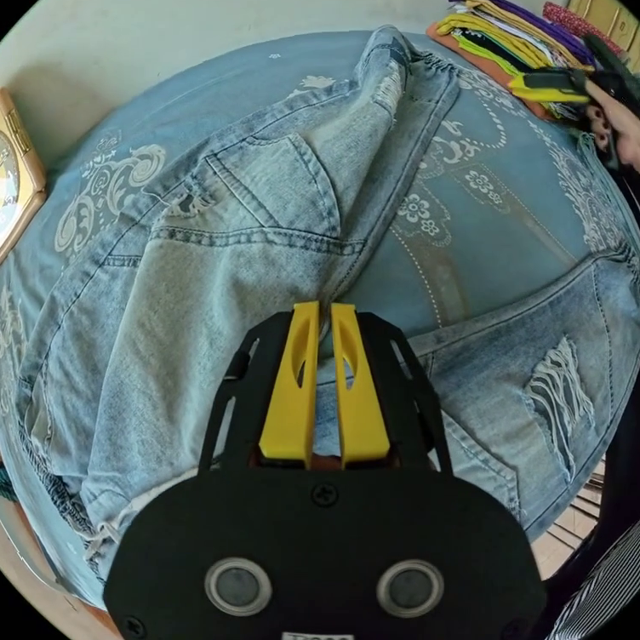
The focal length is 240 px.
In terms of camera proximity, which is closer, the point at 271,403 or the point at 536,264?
the point at 271,403

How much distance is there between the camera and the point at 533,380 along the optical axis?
16.6 centimetres

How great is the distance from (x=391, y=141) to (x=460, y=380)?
10.26 inches

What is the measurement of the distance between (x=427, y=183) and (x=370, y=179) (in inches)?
2.66

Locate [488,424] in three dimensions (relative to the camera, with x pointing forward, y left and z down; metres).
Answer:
(0.165, -0.146, 0.092)

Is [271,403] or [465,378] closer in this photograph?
[271,403]

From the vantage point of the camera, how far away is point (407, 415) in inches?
2.77

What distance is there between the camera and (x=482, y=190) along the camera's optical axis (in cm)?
21.8

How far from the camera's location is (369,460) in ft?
0.204

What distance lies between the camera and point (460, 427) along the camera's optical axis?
0.166m

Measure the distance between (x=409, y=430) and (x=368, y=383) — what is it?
22 mm

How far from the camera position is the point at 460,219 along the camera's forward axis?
0.690 feet

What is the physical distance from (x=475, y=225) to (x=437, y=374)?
16.3 centimetres

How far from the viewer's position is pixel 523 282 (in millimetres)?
197

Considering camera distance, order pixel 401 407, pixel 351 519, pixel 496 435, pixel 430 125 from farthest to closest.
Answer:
1. pixel 430 125
2. pixel 496 435
3. pixel 401 407
4. pixel 351 519

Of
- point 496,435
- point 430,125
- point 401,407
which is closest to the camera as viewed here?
point 401,407

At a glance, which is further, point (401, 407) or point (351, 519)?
point (401, 407)

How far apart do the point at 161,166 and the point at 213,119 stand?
4.08 inches

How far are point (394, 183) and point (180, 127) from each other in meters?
0.329

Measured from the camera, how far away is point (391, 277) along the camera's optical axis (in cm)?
19.8

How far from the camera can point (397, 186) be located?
210 millimetres

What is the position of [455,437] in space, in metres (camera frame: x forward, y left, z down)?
(0.165, -0.112, 0.097)

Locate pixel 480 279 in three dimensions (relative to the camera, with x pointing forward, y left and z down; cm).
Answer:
(19.8, -15.5, -3.8)
